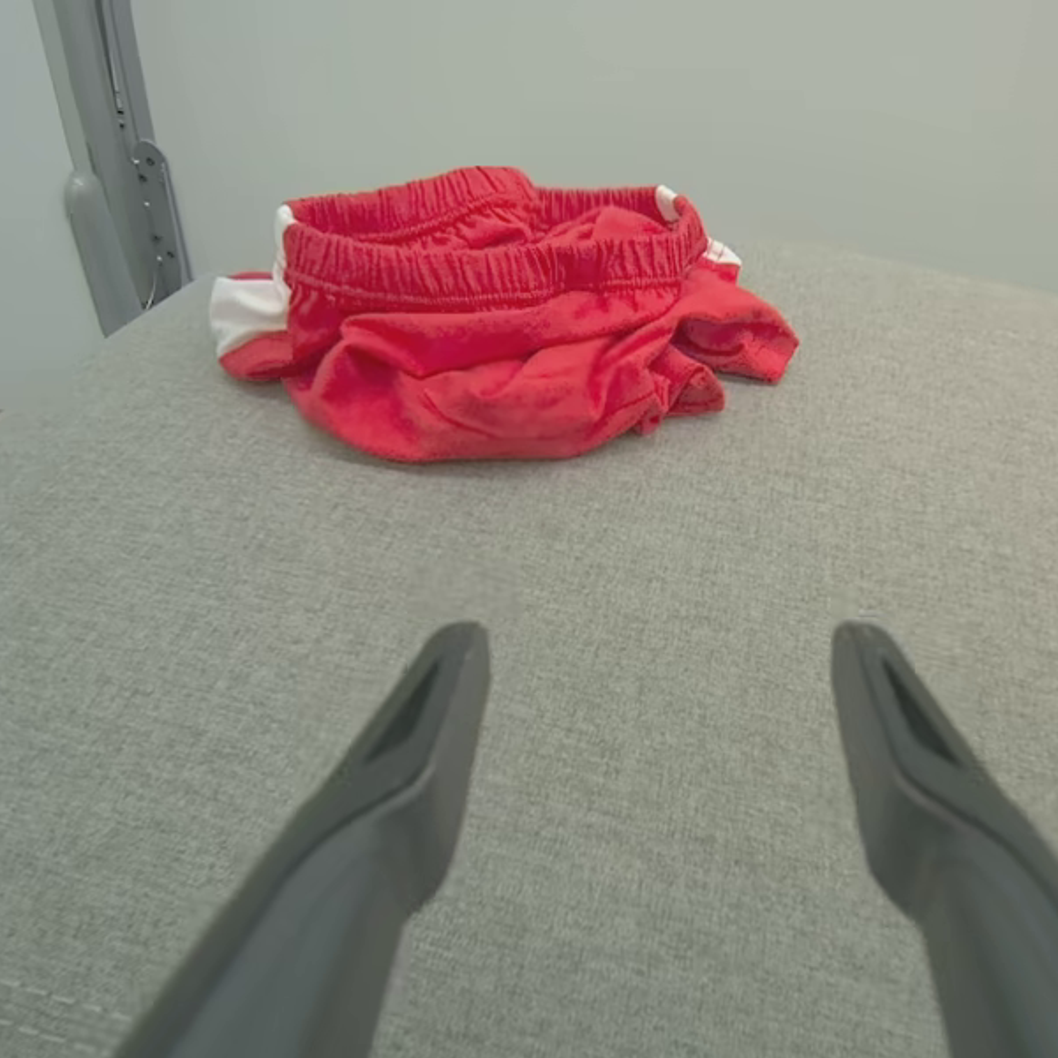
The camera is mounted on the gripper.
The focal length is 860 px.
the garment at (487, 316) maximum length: 20 centimeters
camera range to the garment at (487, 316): 28 centimeters
